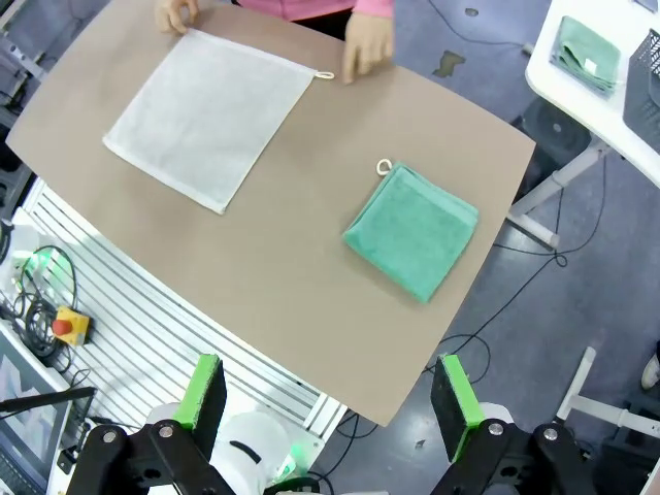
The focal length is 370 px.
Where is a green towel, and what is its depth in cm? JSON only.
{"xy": [413, 232], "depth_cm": 59.2}
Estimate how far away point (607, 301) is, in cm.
141.3
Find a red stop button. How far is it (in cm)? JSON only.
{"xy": [65, 325], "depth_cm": 68.0}
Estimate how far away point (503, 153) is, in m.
0.637
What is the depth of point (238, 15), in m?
0.726
